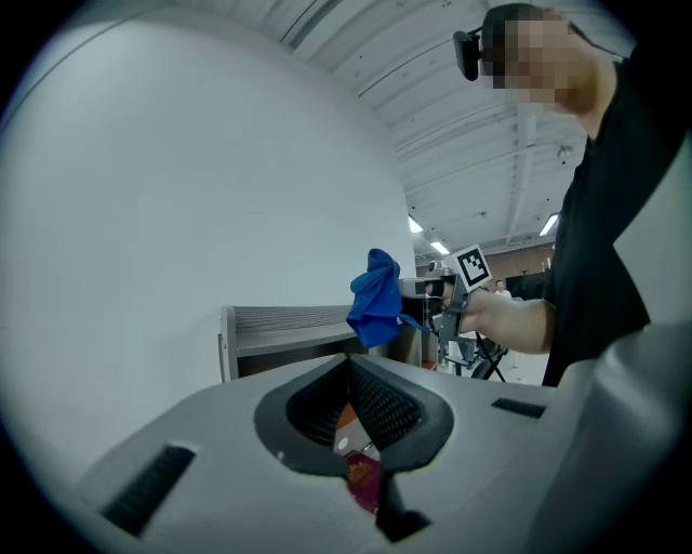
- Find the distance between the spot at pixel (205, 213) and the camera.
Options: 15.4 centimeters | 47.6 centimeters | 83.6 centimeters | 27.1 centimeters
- 27.1 centimeters
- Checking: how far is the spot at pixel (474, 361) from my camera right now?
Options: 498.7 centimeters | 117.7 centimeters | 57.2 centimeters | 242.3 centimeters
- 242.3 centimeters
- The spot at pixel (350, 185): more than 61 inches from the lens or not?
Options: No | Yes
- No
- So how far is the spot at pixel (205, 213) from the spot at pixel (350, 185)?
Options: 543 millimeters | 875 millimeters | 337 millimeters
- 543 millimeters
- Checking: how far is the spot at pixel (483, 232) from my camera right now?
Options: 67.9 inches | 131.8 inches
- 131.8 inches
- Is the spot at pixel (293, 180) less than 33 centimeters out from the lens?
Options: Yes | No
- No
